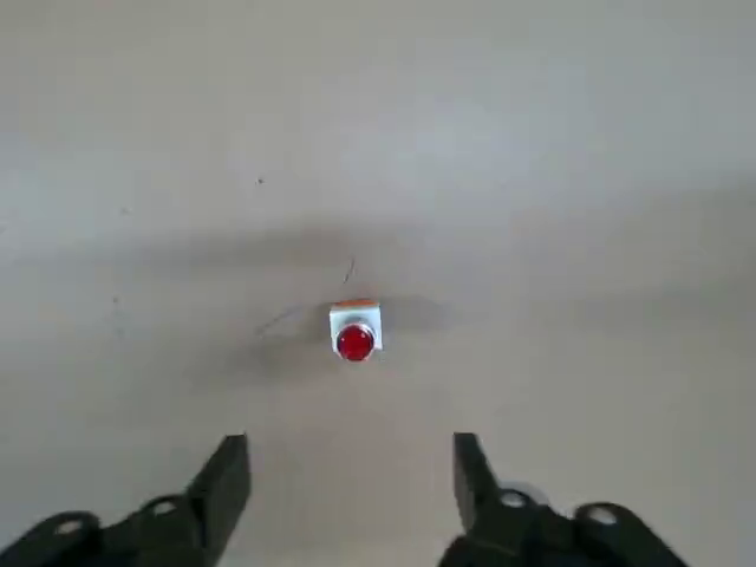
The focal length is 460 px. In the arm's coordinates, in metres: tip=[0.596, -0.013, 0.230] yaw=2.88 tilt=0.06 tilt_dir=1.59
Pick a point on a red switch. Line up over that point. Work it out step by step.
Red switch: at (357, 341)
Spot straight below the gripper: (363, 326)
Gap right in the picture ≈ -0.005 m
Gap up in the picture ≈ -0.009 m
Picture right, in the arm's axes = (cos(yaw), sin(yaw)) = (cos(2.88), sin(2.88)) = (-0.966, 0.259)
Picture up, in the arm's axes = (-sin(yaw), cos(yaw)) = (-0.259, -0.966)
Move = gap right × picture right + gap up × picture up = -0.005 × (-0.966, 0.259) + (-0.009) × (-0.259, -0.966) = (0.007, 0.007) m
New position = tip + move = (0.596, -0.013) + (0.007, 0.007) = (0.603, -0.006) m
Distance to move = √(0.007² + 0.007²) = 0.010 m
Lined up to begin with (within 0.02 m)? 0.010 < 0.02, so yes
